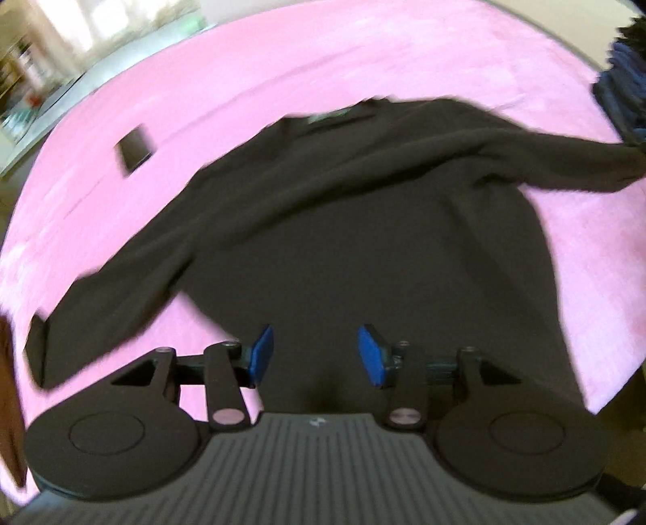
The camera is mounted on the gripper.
| range to the point at (298, 208) | 36.1 cm. |
| depth reading for the point at (522, 254) | 30.2 cm. |
| lens-to-point at (159, 389) distance | 7.1 cm. |
| the point at (431, 336) to the point at (522, 254) straight line | 15.3 cm. |
| farthest of the point at (431, 336) and the point at (123, 429) | The point at (431, 336). |
